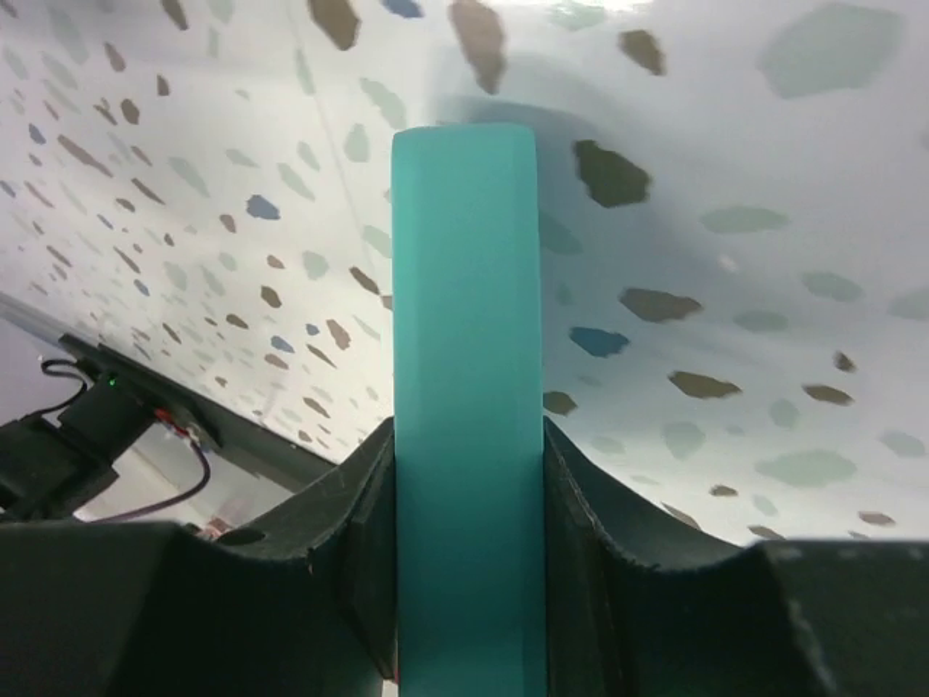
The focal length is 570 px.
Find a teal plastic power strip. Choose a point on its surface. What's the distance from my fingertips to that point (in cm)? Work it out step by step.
Where the fingertips would meet: at (470, 426), depth ≈ 14.9 cm
Teal plastic power strip: at (466, 189), depth ≈ 11.2 cm
Ahead = object depth − fingertip depth = 11.2 − 14.9 = -3.7 cm
Right of the fingertips ≈ 0.0 cm
Down from the fingertips ≈ -5.1 cm
Distance = √(ahead² + right² + down²) = √((-3.7)² + 0.0² + (-5.1)²) = 6.3 cm
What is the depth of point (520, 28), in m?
0.12
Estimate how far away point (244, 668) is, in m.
0.05
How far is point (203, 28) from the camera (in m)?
0.16
